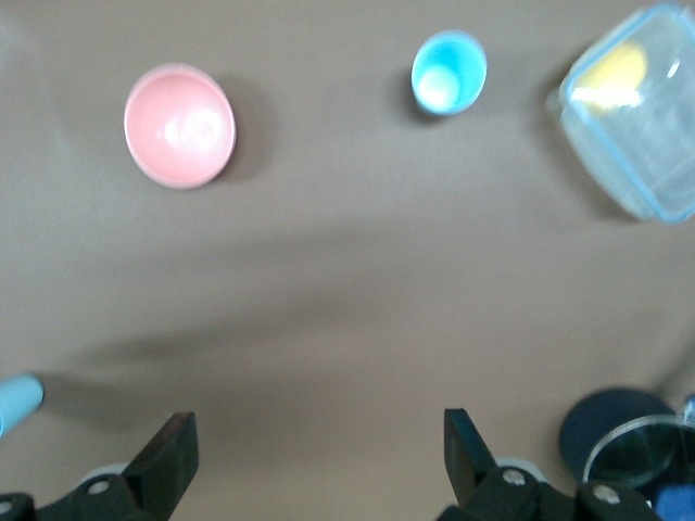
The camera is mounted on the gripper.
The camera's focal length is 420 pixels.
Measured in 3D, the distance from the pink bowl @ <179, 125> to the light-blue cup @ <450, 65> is 34.2 centimetres.
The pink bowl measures 13.1 centimetres across.
